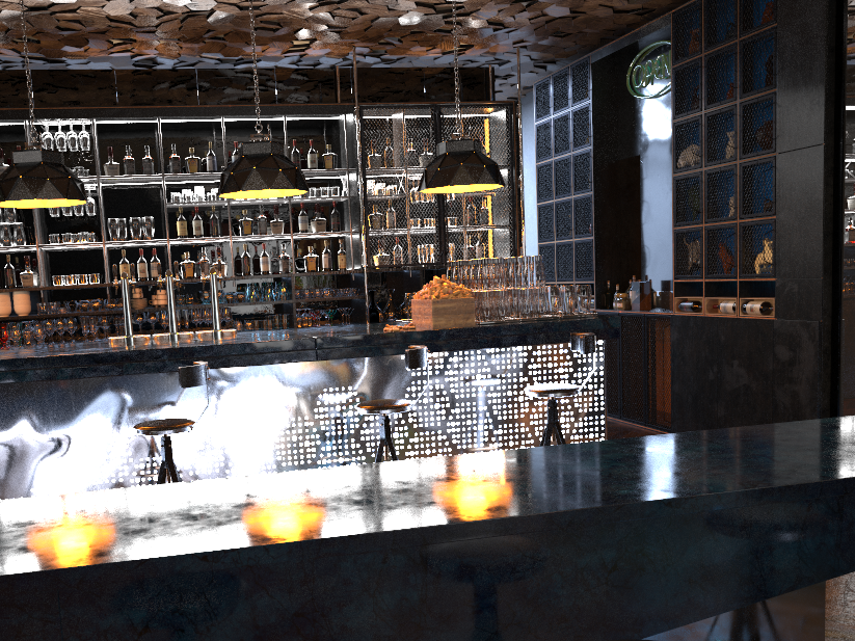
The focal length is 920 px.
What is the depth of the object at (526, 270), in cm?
607.5
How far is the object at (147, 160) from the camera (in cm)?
831.9
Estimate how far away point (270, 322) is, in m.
8.574
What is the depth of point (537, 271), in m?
6.045
